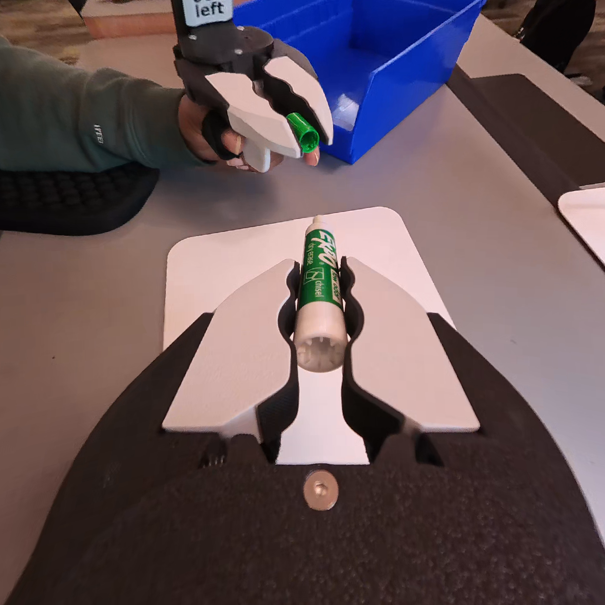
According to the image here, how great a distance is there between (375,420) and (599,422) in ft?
0.783

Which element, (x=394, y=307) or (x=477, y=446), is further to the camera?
(x=394, y=307)

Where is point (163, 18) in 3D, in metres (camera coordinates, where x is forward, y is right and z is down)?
(0.512, -0.243, -0.507)

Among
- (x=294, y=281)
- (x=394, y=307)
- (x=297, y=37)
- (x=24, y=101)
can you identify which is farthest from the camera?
(x=297, y=37)

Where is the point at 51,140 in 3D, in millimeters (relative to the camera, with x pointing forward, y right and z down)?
(300, -244, -161)

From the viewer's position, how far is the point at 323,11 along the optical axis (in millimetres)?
408

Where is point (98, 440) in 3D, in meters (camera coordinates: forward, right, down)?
(0.066, -0.041, 0.028)

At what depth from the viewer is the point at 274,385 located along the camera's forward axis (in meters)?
0.074

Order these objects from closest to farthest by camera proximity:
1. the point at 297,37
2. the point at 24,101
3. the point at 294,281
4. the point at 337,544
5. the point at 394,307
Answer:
the point at 337,544 < the point at 394,307 < the point at 294,281 < the point at 24,101 < the point at 297,37

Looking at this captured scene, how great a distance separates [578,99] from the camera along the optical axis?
39.0cm

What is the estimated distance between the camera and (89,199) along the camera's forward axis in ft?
0.988

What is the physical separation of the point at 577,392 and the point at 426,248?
15.9 cm

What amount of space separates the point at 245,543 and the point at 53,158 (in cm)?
40.2

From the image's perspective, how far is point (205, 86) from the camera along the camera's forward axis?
0.199 metres

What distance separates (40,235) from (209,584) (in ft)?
1.220

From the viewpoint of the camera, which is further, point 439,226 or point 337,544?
point 439,226

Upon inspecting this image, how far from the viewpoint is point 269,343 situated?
8.5 cm

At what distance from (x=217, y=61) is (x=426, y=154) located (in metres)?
0.254

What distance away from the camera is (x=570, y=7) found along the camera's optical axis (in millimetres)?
1483

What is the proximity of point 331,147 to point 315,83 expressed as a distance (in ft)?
0.430

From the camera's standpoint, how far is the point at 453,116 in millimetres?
379

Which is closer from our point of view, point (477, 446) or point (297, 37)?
point (477, 446)

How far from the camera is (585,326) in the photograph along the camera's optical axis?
0.764ft
